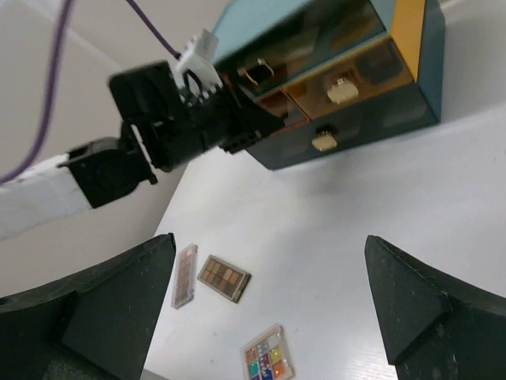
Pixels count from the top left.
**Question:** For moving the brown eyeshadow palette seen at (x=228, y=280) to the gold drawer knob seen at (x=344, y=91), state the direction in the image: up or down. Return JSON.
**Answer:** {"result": "up"}

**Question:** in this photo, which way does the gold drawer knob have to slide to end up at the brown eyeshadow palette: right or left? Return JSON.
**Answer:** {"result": "left"}

